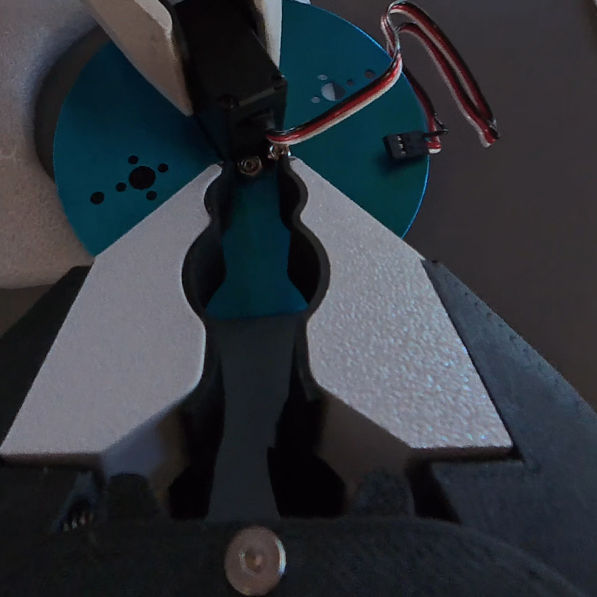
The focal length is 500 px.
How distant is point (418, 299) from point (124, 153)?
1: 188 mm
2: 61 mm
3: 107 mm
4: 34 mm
3
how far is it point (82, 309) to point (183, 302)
17 mm
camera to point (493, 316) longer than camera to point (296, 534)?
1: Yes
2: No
1
